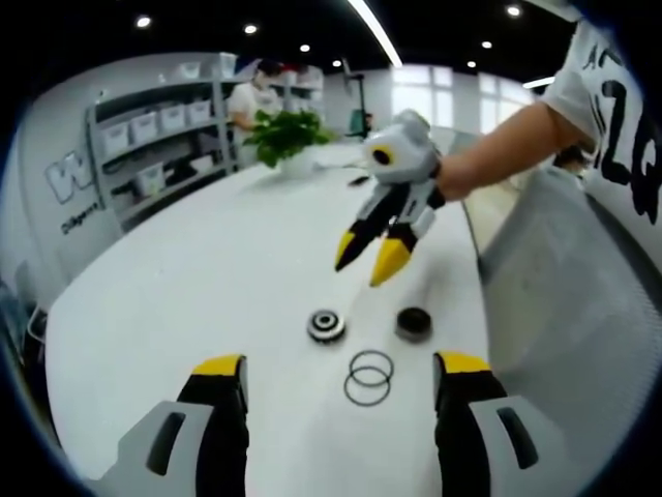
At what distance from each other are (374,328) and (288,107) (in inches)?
148.76

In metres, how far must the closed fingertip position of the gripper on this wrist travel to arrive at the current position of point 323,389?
0.100

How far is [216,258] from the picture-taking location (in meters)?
0.394

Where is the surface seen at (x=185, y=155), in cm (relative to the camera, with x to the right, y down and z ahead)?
(-182.3, -118.6, 199.5)

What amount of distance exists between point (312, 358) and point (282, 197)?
547 millimetres

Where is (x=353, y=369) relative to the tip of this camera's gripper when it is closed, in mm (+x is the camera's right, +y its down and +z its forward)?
(13, 57, 85)

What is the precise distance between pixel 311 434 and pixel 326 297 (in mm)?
177

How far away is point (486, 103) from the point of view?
9.955 ft

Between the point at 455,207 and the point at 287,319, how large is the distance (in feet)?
1.617

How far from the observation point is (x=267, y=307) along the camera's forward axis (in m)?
0.281

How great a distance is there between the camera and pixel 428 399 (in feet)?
0.530

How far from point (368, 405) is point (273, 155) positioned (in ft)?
2.676

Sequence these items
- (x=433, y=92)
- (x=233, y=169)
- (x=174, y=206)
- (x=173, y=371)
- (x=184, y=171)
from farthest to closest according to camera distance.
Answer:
1. (x=433, y=92)
2. (x=233, y=169)
3. (x=184, y=171)
4. (x=174, y=206)
5. (x=173, y=371)

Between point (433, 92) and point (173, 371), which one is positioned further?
point (433, 92)

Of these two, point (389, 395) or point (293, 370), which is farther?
point (293, 370)

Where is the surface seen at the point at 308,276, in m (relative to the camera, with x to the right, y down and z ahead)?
(-0.042, 0.034, 0.328)

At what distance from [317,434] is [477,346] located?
0.193m

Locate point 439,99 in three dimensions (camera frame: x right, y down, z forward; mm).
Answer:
(2177, -3291, 3468)

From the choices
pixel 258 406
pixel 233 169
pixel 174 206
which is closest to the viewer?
pixel 258 406

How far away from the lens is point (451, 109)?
11.341 feet

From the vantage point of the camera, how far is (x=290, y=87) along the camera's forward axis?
9.158ft

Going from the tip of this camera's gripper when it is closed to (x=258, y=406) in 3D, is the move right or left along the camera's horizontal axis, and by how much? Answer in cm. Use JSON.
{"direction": "left", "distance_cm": 8.0}

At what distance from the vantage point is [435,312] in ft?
0.820

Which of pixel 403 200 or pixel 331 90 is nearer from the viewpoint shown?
pixel 403 200

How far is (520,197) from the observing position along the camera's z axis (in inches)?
9.73

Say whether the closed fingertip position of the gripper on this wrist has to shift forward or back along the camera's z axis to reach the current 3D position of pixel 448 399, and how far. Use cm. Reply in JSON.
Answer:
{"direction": "back", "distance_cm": 4.8}

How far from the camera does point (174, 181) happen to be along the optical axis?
173.8 cm
